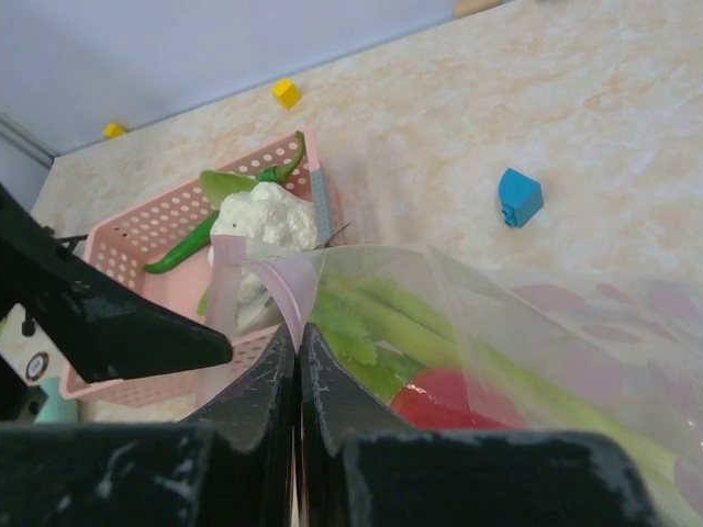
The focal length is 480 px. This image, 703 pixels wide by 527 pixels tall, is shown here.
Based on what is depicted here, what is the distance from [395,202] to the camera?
1.577 ft

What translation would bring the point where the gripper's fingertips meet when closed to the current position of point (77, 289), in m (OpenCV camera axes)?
(-0.093, -0.011, 0.032)

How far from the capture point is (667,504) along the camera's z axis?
0.287 meters

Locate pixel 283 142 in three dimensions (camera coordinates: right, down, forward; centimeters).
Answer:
(-6.8, -12.1, 47.0)

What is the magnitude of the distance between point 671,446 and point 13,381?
36.5cm

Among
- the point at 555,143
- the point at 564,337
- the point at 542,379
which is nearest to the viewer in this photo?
the point at 542,379

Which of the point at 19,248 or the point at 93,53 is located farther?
the point at 93,53

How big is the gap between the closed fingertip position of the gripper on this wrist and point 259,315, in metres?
0.247

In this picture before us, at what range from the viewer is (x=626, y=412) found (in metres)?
0.318

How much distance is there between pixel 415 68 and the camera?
1.844 feet

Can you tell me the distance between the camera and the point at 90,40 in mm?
663

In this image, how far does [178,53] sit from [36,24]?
8.07 inches

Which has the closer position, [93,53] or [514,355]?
[514,355]

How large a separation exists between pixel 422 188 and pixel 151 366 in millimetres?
336

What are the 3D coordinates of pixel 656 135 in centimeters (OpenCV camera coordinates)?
(24.8, -10.4, 40.6)

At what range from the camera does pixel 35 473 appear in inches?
1.16

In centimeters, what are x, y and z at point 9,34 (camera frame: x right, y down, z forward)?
(-50.9, -34.2, 66.2)

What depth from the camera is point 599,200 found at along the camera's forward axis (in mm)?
399

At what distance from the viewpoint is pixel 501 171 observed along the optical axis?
448 mm

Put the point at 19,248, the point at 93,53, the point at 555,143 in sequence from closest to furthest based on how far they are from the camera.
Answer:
1. the point at 19,248
2. the point at 555,143
3. the point at 93,53

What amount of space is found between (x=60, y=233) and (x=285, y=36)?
18.25 inches

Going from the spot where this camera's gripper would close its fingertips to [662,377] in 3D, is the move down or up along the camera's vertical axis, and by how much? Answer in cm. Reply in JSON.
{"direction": "down", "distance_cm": 5.3}

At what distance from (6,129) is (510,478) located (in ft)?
3.427

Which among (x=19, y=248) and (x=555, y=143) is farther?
(x=555, y=143)

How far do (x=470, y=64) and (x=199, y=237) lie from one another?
14.19 inches

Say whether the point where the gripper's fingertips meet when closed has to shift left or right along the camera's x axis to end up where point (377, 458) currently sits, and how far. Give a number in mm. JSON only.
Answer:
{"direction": "right", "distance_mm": 18}

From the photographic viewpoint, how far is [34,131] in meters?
0.845
